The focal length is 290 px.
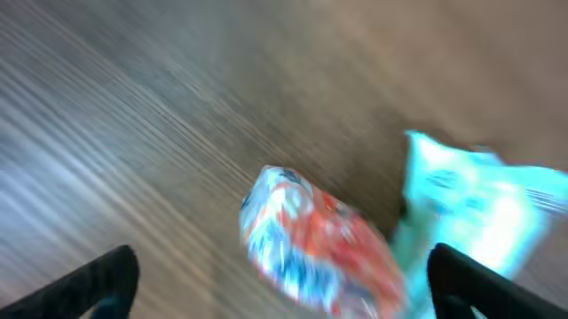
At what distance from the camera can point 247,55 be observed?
15.0cm

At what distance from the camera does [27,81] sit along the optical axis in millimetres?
145

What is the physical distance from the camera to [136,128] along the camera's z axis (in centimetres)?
15.0

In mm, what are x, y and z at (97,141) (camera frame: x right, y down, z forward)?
(-99, -10, 150)

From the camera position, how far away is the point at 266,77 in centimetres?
15.2

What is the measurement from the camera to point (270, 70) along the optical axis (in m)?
0.151

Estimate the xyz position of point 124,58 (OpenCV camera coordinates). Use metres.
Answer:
(-0.082, -0.052, 0.146)

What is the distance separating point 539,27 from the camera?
0.515 ft

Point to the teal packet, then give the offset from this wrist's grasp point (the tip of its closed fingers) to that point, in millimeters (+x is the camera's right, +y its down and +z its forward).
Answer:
(479,199), offset (89, -16, 34)

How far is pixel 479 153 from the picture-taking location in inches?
6.29

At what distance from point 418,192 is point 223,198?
4.06 inches

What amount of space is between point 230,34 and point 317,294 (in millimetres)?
129

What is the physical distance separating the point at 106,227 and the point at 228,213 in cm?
6.6

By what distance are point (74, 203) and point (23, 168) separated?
0.031 meters

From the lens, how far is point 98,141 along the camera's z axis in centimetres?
15.0
